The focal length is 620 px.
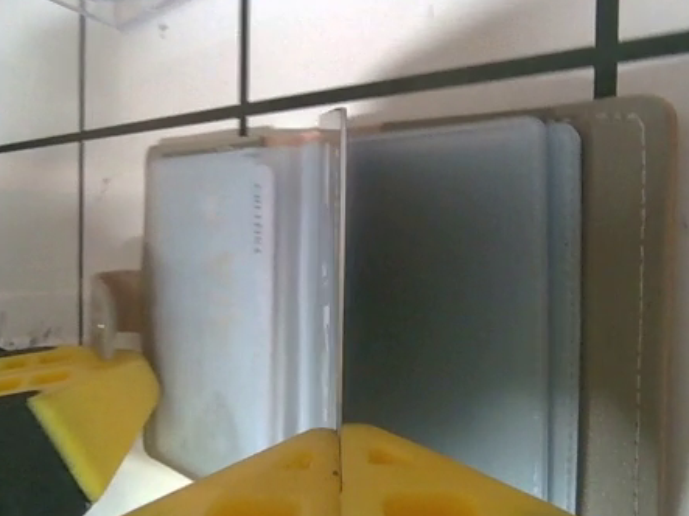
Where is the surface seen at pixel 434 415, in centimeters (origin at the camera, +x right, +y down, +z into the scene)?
(1.8, 3.1, 12.4)

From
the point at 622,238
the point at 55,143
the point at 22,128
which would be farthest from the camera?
the point at 22,128

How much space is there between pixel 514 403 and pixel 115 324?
0.433ft

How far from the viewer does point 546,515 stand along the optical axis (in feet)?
0.22

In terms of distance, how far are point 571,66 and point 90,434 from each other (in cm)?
14.9

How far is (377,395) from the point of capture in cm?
13.3

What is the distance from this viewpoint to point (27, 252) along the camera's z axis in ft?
0.90

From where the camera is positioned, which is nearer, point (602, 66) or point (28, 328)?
point (602, 66)

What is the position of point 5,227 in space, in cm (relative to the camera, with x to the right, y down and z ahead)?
(-16.4, -1.5, 29.1)

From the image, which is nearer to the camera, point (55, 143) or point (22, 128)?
point (55, 143)

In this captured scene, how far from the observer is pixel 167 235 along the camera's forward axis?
186 millimetres

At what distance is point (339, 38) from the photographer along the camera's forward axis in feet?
0.49

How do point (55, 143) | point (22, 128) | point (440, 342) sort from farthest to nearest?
1. point (22, 128)
2. point (55, 143)
3. point (440, 342)

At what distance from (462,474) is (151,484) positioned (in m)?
0.17

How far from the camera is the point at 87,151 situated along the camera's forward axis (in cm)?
23.4

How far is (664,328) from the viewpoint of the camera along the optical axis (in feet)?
0.33

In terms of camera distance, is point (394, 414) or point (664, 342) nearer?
point (664, 342)

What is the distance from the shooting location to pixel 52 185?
25.6cm

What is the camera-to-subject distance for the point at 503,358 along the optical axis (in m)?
0.11

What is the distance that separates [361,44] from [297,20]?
0.02m

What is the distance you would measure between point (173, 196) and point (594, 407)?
0.13 m

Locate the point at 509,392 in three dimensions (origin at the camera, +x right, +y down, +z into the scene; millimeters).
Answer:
(30, 24, 113)

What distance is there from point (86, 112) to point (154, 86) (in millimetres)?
49
